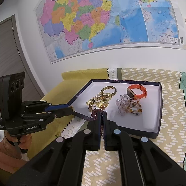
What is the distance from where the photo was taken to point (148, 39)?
0.775 ft

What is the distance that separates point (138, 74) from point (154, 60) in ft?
0.32

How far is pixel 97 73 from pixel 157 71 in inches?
11.67

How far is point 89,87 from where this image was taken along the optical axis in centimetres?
39.9

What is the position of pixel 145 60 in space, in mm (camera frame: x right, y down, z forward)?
(213, -134, 301)

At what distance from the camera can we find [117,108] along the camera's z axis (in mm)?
256

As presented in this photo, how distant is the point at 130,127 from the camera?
194 mm

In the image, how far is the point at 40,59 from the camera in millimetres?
841

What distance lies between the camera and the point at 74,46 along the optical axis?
46.4 centimetres

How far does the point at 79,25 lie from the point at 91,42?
0.12m

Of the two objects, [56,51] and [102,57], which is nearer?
[102,57]

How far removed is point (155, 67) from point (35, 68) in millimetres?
1449

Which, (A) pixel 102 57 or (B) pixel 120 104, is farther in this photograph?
(A) pixel 102 57

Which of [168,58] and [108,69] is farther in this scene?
[108,69]

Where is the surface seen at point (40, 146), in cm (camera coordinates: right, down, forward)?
(-18.5, 18.1, 22.1)

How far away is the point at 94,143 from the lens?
70 mm

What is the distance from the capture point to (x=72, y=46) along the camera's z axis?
46.9 cm
